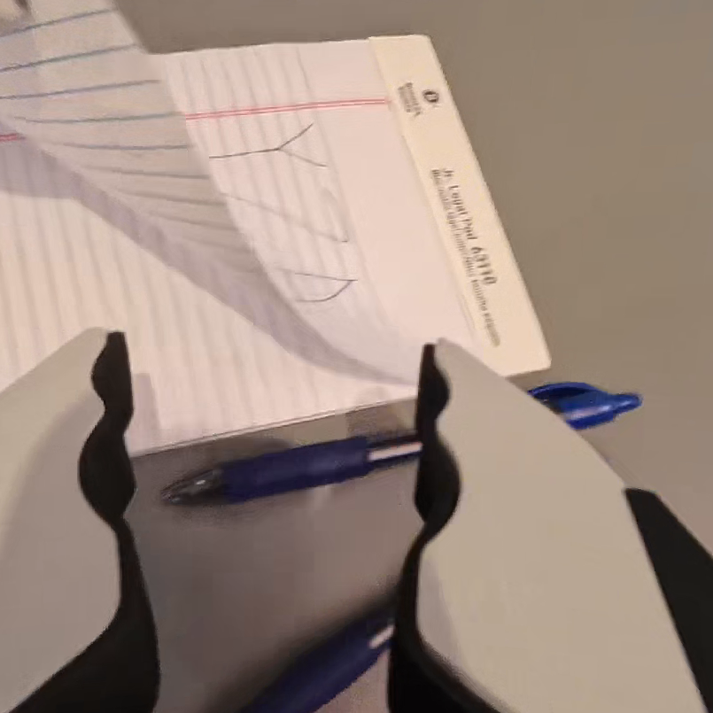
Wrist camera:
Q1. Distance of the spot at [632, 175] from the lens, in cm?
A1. 26.8 centimetres

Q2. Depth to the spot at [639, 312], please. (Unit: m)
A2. 0.246 metres

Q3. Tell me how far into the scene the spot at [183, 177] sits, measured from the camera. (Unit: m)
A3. 0.146 metres

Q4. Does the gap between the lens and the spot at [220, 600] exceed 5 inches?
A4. yes

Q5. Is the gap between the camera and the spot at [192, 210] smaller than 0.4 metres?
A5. yes

